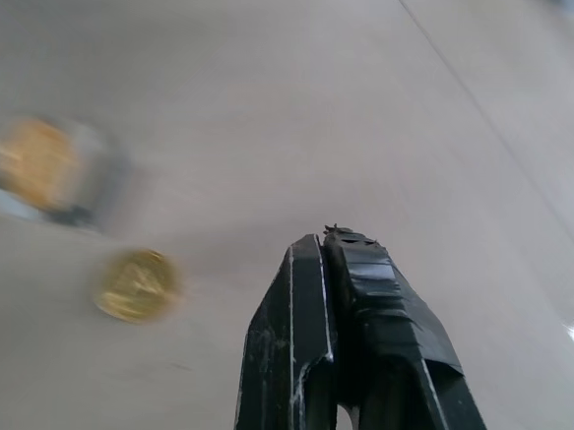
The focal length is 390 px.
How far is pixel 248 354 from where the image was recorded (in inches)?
2.53

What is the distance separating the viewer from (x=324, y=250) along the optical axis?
0.086 m

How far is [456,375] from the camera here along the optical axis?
60mm

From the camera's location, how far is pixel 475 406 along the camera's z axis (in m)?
0.057

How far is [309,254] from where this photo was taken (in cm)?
7.8

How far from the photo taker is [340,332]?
6.9cm

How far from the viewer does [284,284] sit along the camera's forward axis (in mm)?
71

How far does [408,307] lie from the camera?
0.066 m
